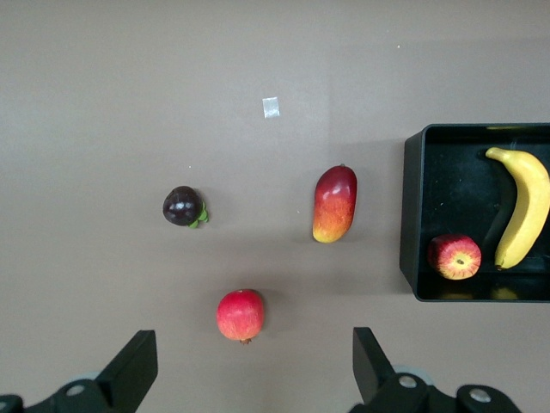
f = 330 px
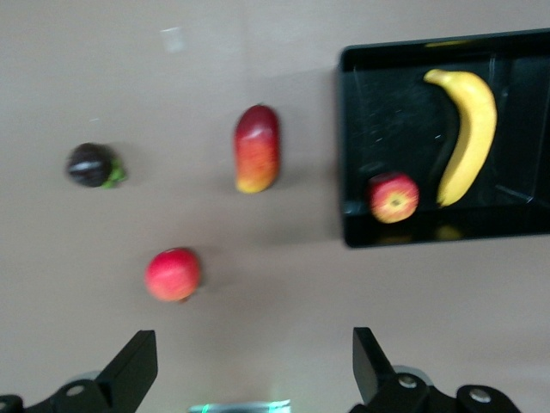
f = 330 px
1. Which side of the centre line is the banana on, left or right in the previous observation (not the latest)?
Right
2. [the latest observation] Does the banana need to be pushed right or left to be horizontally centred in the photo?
Left
